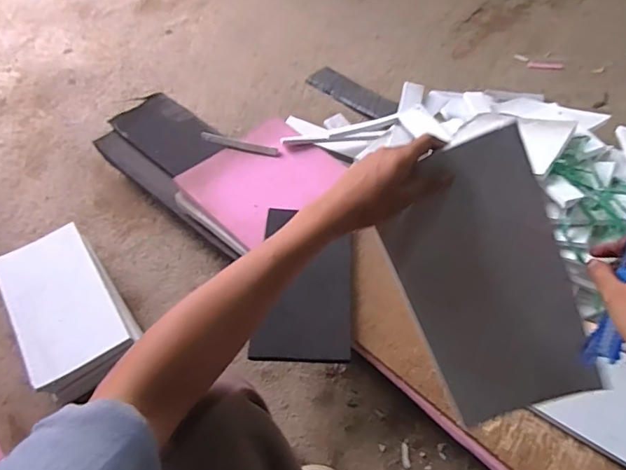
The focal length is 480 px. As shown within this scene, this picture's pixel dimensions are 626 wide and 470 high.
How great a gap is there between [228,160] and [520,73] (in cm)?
81.4

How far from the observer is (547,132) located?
2.717 ft

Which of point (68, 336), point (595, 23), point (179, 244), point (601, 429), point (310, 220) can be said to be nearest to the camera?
point (310, 220)

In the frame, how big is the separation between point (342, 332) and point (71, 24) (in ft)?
4.15

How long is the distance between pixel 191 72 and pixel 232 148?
443 millimetres

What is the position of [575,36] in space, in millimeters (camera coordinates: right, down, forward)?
(721, -545, 1299)

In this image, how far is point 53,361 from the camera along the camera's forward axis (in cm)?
76.0

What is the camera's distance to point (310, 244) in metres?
0.39

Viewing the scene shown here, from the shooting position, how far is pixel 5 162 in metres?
1.12

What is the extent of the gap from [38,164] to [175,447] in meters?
0.97

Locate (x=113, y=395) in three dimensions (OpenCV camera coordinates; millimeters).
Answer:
(-129, 104, 311)

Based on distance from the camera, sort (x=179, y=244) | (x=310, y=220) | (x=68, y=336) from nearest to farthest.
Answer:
(x=310, y=220) < (x=68, y=336) < (x=179, y=244)

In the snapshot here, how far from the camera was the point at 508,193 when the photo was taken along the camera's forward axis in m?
0.43

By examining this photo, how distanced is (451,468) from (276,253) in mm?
530

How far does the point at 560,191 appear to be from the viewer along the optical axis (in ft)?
2.37

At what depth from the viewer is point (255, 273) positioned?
37.0cm

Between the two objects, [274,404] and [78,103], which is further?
[78,103]

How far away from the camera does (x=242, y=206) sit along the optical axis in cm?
89.2

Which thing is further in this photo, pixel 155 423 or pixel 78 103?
pixel 78 103

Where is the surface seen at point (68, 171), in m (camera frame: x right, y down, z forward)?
(-0.553, -0.143, 1.101)

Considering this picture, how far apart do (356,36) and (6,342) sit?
1.08 metres

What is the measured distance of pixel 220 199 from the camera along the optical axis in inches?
35.33

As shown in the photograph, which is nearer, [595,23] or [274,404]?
[274,404]
